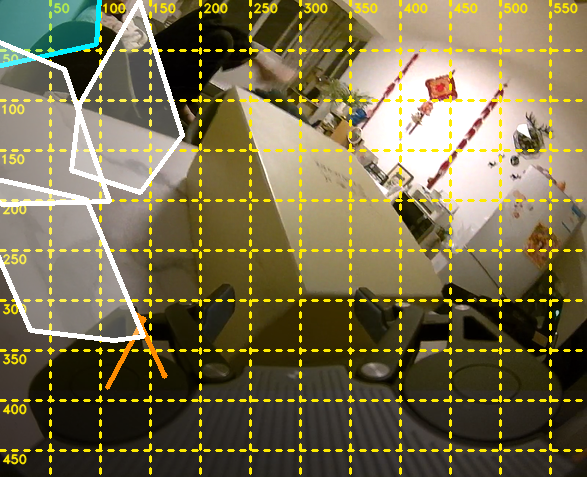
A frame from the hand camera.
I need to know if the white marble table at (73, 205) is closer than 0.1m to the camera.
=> No
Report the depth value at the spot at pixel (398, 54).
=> 3.06m
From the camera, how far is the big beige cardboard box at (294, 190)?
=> 0.20m
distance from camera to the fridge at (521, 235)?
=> 1.20m
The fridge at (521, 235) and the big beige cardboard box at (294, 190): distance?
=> 1.66m
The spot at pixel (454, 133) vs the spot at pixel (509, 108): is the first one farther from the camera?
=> Yes
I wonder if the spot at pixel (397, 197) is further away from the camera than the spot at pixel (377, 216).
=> Yes
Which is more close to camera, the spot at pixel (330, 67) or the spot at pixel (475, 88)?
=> The spot at pixel (475, 88)
